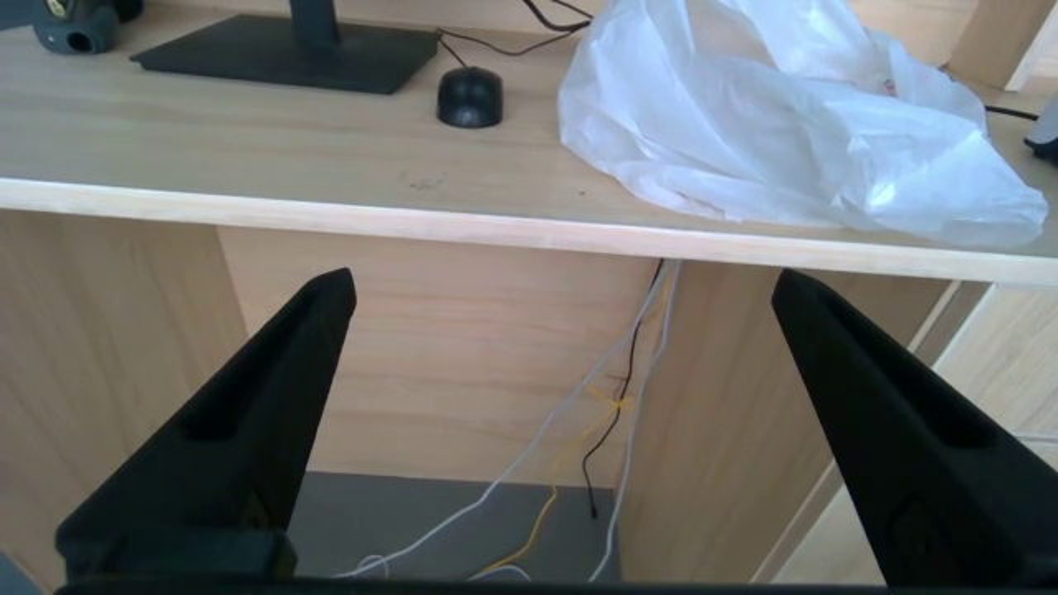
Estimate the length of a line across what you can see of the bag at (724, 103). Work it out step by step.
Actual size ≈ 23.8 cm
Endpoints: (561, 85), (988, 133)
Size in the image = √((988 − 561)² + (133 − 85)²) = 430 px
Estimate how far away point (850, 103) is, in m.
0.22
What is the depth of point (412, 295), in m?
0.89
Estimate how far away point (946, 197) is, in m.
0.23
